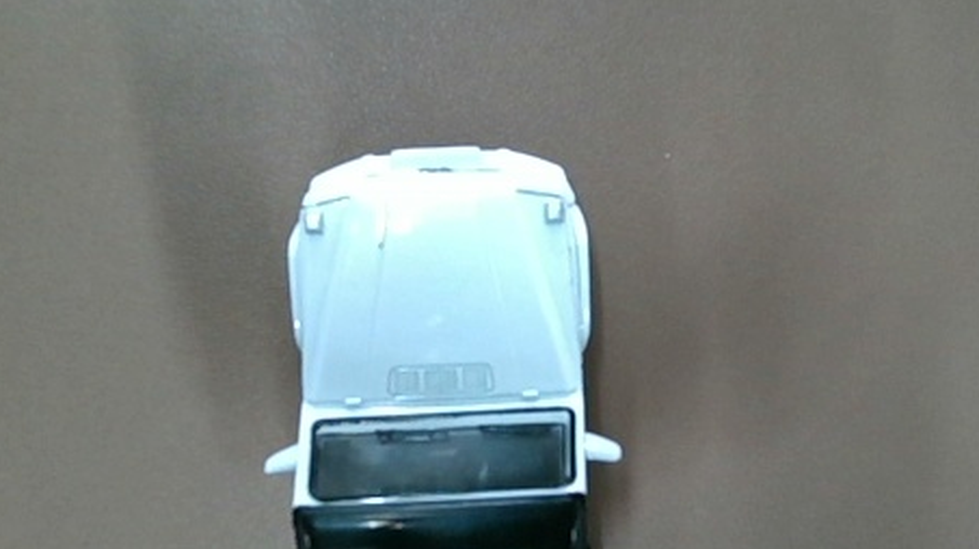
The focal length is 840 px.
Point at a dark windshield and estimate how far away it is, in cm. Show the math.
Position in the image: (502, 450)
Edges: (312, 462), (569, 448)
Apparent size = √((569 − 312)² + (462 − 448)²) = 257 px
Actual size ≈ 3.9 cm
Depth = focal length × actual size / apparent size = 840 × 3.9 / 257 = 12.7 cm
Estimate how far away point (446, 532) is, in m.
0.12
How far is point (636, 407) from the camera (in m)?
0.17
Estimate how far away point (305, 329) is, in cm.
13.6
